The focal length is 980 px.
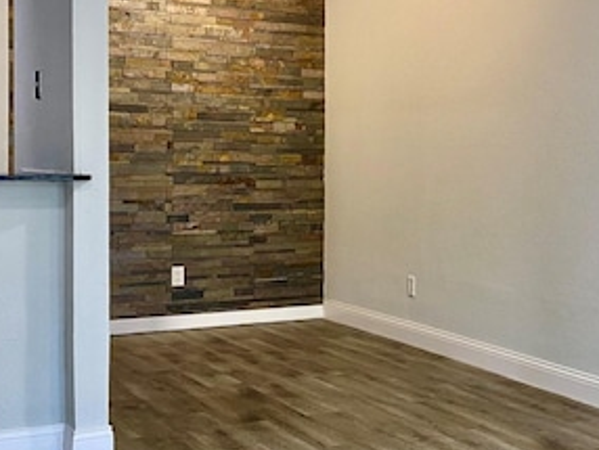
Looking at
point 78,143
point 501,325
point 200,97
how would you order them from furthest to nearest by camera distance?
point 200,97 > point 501,325 > point 78,143

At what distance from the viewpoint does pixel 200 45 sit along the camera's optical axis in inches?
253

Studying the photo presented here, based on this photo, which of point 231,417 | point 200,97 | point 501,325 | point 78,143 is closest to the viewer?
point 78,143

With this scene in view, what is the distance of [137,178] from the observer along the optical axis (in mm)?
6326

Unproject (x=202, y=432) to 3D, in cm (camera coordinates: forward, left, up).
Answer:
(411, 39, -85)

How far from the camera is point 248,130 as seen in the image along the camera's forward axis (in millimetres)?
6621

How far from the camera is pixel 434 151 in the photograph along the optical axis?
5673 mm

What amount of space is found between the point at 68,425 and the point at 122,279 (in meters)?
2.59

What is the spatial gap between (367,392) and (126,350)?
5.55ft

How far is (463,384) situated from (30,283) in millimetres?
2237

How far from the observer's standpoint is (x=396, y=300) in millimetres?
6115

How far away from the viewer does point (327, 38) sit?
6.81 metres

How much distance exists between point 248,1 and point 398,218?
1809mm

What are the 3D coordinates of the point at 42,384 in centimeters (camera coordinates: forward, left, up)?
(377, 94, -59)

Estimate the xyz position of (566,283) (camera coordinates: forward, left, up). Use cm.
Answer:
(461, -128, -28)

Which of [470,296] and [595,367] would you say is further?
[470,296]

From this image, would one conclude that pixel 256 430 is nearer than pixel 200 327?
Yes

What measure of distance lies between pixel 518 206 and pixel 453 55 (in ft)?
3.38

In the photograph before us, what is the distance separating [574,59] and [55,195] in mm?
2407

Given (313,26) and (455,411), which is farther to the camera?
(313,26)

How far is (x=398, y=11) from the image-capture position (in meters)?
5.95

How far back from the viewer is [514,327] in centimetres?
500

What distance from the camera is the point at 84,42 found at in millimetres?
3658
